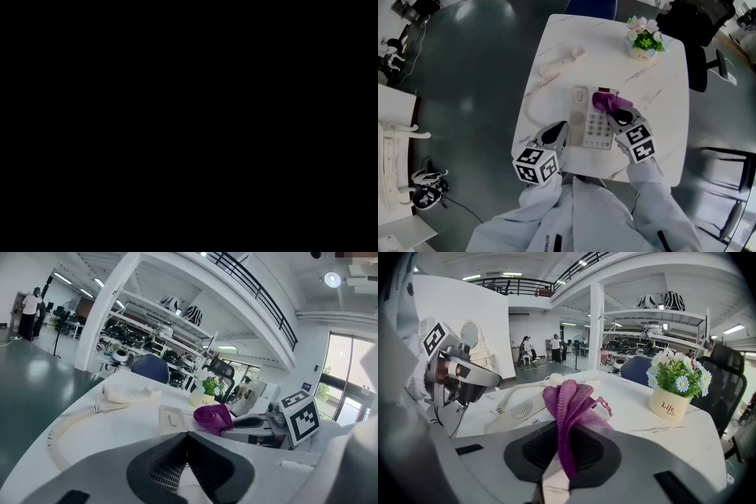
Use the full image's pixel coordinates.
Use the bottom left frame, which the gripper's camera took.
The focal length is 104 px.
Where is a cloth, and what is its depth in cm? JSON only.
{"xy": [212, 417], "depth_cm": 20.7}
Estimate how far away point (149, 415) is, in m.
0.287
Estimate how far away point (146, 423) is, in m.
0.250
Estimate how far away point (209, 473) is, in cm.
6.6
